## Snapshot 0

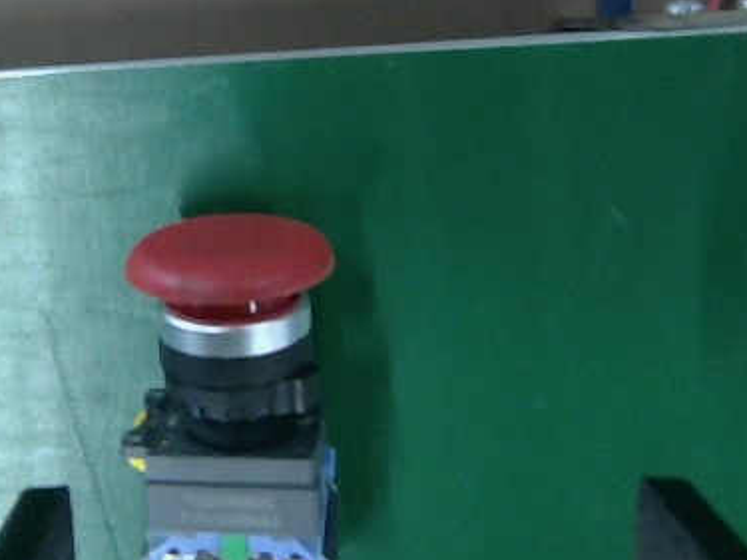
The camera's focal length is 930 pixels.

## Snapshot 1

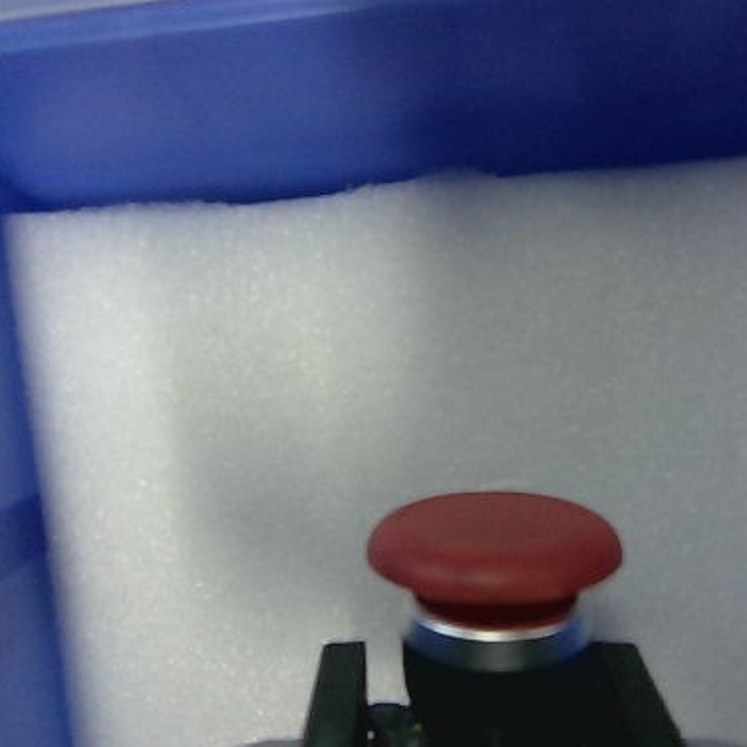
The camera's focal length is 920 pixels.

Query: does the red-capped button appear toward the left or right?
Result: right
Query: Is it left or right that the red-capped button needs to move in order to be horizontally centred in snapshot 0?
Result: right
